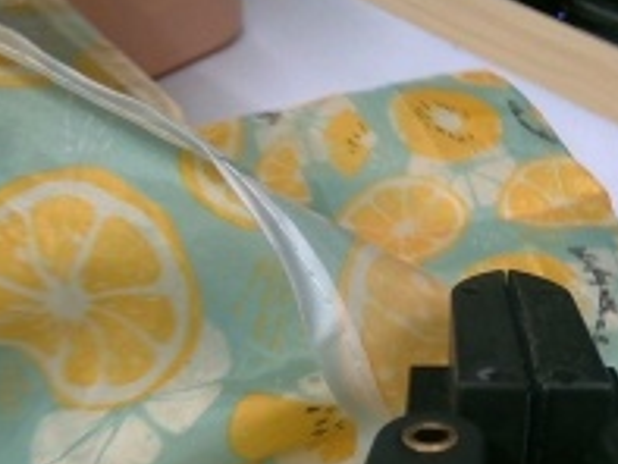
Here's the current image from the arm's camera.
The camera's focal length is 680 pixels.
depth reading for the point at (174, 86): 34.7 centimeters
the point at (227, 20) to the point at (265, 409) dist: 23.6 centimeters
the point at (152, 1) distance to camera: 31.8 centimeters
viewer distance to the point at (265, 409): 17.3 centimeters
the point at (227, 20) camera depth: 35.5 centimeters
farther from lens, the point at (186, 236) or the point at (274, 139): The point at (274, 139)
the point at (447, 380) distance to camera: 8.8 centimeters
